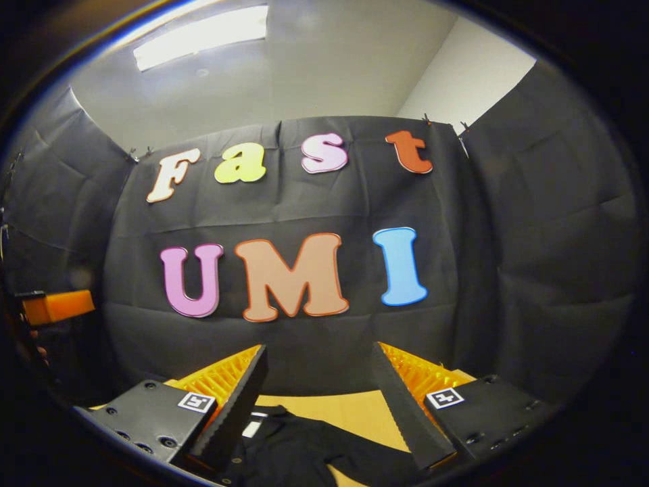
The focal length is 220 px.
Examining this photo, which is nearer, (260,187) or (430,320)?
(430,320)

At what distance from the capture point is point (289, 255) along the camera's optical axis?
737 millimetres

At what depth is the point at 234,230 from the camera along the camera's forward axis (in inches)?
30.11

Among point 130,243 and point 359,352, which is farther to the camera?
point 130,243

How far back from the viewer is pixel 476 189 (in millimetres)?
811

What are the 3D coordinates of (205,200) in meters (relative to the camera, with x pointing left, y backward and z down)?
(0.483, -0.806, -0.212)

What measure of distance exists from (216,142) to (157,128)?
5.603 ft

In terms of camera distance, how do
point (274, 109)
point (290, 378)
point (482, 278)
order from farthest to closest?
1. point (274, 109)
2. point (482, 278)
3. point (290, 378)

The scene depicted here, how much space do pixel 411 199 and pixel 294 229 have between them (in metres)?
0.467

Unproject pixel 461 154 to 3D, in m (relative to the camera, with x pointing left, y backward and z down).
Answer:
(-0.671, -0.863, -0.512)

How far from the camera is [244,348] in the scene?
0.644m

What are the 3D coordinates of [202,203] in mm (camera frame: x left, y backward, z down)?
(492, -800, -196)

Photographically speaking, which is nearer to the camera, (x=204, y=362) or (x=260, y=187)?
(x=204, y=362)

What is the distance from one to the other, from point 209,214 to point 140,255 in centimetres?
39.9

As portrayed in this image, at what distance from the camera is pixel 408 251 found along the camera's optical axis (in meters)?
0.748

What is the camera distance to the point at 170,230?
763mm

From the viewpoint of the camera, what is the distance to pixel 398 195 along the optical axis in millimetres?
813

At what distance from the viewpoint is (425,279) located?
717 mm

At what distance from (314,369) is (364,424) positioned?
28.7 cm

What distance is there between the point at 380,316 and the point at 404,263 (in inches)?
8.80

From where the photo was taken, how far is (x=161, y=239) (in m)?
0.753

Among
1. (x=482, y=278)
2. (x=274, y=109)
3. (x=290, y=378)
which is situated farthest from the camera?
(x=274, y=109)

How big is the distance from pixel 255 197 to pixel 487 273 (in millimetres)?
980
